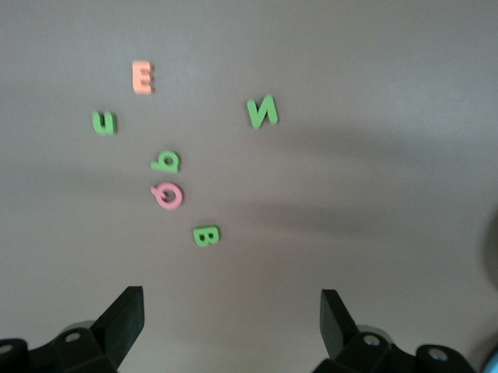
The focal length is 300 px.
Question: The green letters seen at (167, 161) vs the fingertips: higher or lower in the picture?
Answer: Higher.

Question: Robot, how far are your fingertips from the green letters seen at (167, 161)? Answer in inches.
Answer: 9.5 inches.

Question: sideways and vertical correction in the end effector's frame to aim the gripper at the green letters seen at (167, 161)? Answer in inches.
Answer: Left: 3.6 inches; up: 3.1 inches.

